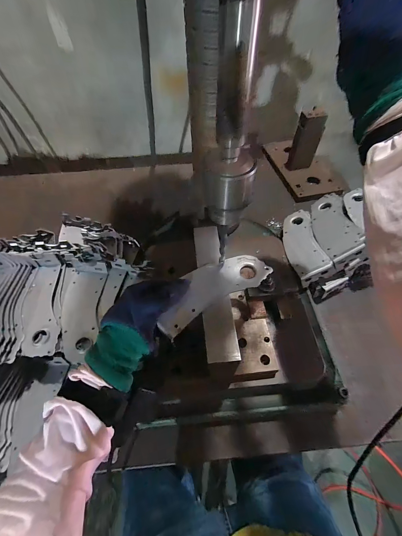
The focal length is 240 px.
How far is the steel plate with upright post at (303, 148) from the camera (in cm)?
72.4
